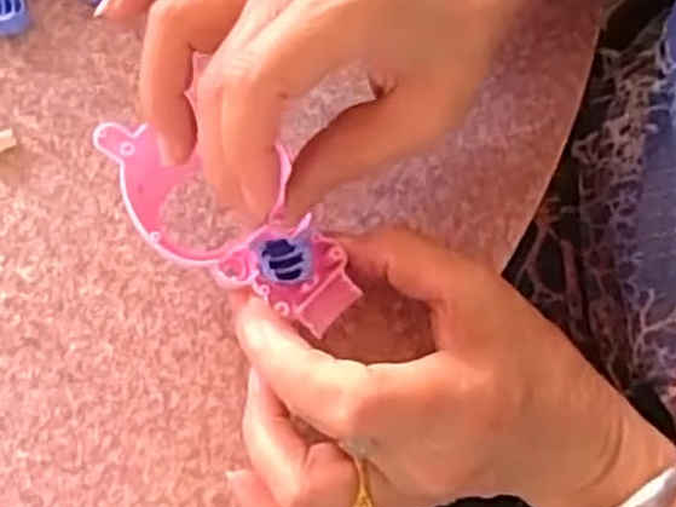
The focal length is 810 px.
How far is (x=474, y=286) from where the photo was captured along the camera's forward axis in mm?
282

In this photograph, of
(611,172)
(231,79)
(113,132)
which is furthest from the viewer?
(611,172)

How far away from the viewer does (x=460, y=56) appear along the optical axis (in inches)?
10.12

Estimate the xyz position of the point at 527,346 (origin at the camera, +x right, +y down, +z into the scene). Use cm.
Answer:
(6.3, 3.0, 28.2)

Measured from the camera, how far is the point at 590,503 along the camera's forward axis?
0.29 metres

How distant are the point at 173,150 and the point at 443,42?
3.65 inches

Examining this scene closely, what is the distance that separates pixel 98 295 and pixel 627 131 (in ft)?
0.71

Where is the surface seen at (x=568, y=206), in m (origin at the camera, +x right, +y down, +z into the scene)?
(0.102, -0.022, 0.374)

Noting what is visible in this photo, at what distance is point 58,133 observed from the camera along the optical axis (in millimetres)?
329

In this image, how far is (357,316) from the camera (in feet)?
1.01

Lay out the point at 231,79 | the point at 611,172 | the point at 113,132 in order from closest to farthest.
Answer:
the point at 231,79, the point at 113,132, the point at 611,172

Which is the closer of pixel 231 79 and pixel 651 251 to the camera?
pixel 231 79

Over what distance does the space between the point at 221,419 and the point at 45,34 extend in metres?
0.19

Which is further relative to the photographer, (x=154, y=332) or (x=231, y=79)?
(x=154, y=332)

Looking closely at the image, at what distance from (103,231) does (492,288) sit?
0.15 metres

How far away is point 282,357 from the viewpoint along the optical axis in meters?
0.23

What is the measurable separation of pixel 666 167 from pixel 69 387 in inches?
9.04

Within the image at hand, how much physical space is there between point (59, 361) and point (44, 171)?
0.08 metres

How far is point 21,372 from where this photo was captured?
292 millimetres

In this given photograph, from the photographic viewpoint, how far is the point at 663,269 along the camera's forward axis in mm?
299

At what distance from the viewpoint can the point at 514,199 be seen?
333 millimetres

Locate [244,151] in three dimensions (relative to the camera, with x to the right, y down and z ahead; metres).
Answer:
(-0.027, -0.030, 0.231)

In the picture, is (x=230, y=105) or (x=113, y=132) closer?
(x=230, y=105)
